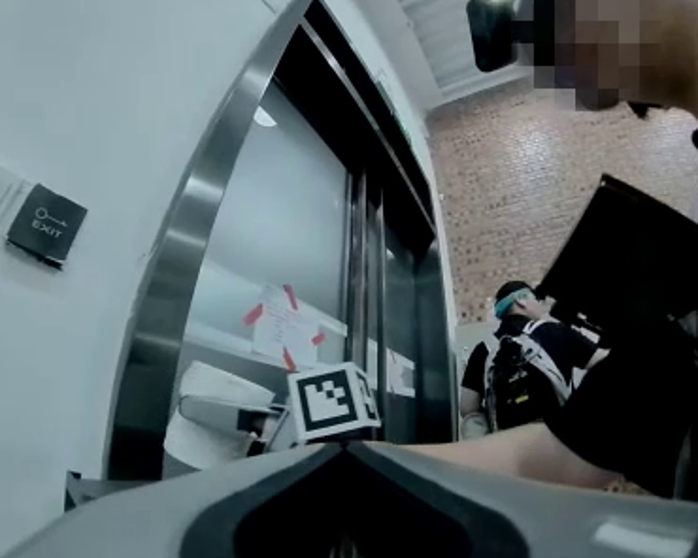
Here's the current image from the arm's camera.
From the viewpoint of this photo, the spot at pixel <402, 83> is 13.2 feet away.
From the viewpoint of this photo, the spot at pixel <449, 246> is 9.9 feet away.
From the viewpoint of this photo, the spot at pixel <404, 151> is 7.7 feet away.
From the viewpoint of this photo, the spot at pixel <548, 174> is 9.3 feet away.
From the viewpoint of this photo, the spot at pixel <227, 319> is 2.4 feet away.
